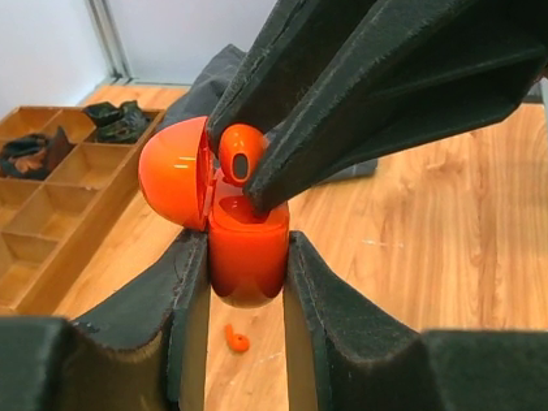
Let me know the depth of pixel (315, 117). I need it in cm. Roughly 11.0 centimetres
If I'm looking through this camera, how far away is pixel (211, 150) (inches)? Roughly 5.2 inches
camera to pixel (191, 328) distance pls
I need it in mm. Roughly 93 millimetres
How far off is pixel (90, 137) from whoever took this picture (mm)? Roughly 664 millimetres
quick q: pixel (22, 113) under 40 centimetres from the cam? No
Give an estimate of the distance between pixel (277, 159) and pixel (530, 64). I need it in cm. Roughly 6.8 centimetres
